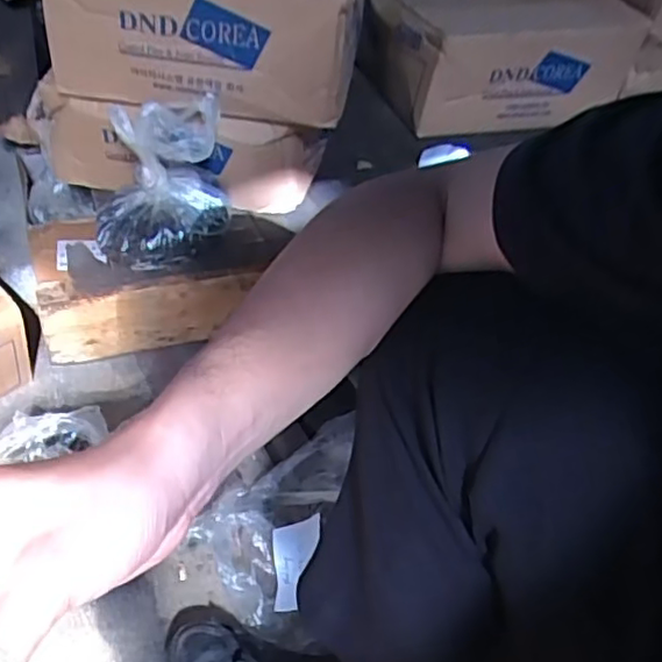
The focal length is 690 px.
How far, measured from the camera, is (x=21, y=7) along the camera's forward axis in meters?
1.368

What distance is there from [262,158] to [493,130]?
1.497 feet

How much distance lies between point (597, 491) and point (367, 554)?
12.2cm

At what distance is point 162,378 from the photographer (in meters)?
0.886

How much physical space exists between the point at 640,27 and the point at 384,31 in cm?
38.6

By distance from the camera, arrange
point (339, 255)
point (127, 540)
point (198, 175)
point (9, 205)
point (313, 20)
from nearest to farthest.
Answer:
1. point (127, 540)
2. point (339, 255)
3. point (313, 20)
4. point (198, 175)
5. point (9, 205)

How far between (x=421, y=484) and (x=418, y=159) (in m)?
0.725

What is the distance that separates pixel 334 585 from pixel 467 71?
80.2cm

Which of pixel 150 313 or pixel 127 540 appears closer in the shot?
pixel 127 540

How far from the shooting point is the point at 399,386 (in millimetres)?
363

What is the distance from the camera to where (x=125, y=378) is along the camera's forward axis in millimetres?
875

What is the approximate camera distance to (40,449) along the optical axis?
704 mm

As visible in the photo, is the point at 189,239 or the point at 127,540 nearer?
the point at 127,540

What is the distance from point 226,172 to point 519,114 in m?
0.522

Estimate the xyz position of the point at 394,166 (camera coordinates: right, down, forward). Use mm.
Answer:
(83, -227, 1038)

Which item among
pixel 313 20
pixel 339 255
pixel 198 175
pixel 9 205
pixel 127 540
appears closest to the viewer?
pixel 127 540

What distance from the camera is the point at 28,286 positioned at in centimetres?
98.2

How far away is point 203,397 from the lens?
0.266 m

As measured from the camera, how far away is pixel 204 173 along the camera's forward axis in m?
0.805

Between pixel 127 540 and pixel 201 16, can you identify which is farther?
pixel 201 16

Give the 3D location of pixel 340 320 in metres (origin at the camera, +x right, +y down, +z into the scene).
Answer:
(0.003, -0.004, 0.339)

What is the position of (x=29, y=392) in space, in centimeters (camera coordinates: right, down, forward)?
(-38.5, 7.8, 83.6)

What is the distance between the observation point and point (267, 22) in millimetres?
725
